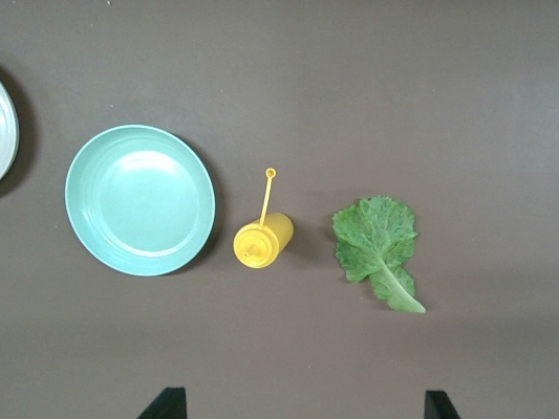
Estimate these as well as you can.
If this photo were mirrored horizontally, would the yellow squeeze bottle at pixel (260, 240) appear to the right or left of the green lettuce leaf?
right
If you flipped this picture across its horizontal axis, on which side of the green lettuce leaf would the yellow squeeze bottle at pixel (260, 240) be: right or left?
left
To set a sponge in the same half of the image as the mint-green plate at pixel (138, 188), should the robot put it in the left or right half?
left
